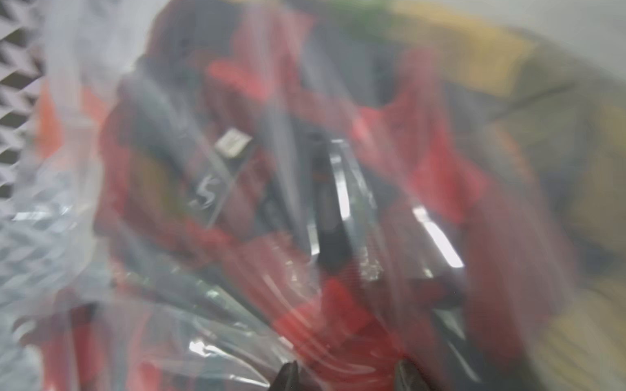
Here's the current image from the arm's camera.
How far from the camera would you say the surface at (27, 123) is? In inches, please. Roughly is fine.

roughly 16 inches

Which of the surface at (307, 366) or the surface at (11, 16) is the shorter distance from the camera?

the surface at (307, 366)

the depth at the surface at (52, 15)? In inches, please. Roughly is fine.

roughly 15 inches

